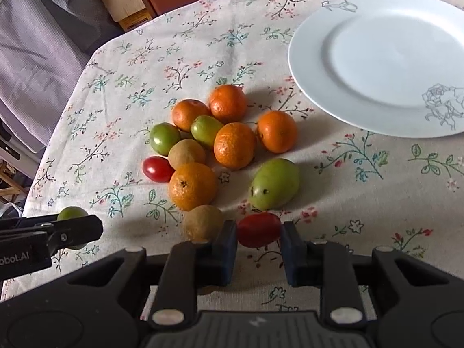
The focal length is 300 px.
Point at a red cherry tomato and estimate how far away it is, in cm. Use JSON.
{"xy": [259, 229], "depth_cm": 13.7}
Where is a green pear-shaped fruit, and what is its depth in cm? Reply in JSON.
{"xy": [275, 183], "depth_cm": 18.3}
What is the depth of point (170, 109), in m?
0.29
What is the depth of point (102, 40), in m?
0.55
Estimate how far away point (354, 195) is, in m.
0.19
